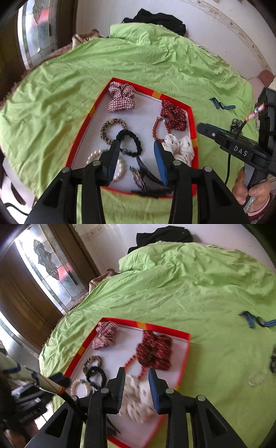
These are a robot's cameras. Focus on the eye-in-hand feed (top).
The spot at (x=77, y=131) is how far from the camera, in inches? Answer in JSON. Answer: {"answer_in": 7.9}
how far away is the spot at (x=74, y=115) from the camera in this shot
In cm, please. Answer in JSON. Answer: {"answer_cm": 21.8}
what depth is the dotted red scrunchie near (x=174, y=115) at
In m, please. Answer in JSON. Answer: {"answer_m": 0.268}
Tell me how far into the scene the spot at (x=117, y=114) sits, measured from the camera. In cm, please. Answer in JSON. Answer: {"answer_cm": 24.9}
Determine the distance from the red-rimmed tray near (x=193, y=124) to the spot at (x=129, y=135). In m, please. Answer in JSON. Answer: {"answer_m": 0.189}
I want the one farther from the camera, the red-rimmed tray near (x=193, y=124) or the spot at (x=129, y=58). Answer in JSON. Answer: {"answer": "spot at (x=129, y=58)"}
